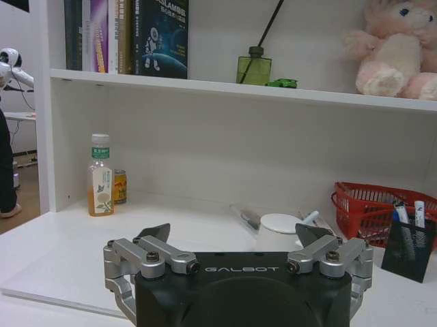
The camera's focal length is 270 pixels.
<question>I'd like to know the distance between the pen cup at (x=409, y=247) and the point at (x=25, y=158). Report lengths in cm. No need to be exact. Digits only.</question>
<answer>501</answer>
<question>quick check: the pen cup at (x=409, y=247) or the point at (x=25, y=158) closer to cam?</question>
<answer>pen cup at (x=409, y=247)</answer>
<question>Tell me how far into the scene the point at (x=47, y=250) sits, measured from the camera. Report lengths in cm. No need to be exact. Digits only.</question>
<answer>51</answer>
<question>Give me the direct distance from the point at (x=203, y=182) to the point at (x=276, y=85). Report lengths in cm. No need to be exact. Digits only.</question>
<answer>40</answer>
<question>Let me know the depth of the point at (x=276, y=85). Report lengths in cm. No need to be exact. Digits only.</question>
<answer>57</answer>
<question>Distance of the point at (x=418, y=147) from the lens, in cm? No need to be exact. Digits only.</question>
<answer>75</answer>
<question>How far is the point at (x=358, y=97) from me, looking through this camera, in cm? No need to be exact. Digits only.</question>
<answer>50</answer>
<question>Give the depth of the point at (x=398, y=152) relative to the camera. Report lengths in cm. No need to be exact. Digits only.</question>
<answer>76</answer>
